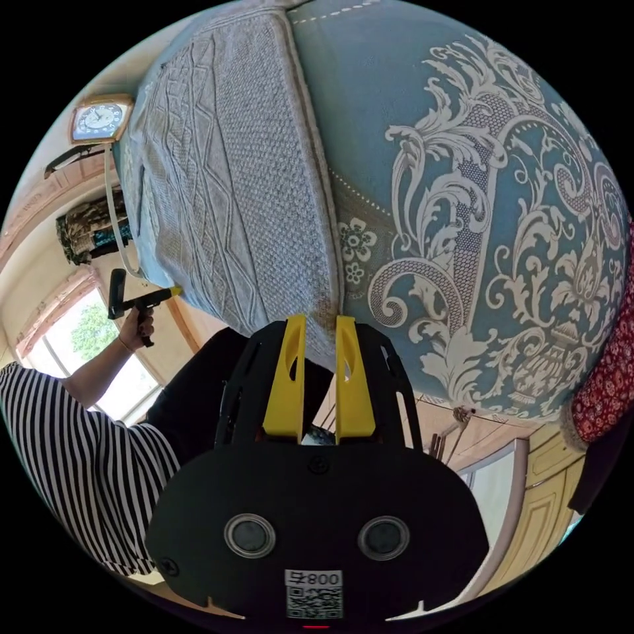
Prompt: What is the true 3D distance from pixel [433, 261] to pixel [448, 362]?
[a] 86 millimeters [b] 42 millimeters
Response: a

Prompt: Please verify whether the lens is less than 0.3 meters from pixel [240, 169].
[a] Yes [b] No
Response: a

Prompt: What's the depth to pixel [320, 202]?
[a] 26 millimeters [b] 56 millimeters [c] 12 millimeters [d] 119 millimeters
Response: d

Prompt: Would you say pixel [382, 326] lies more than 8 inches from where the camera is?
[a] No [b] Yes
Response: a

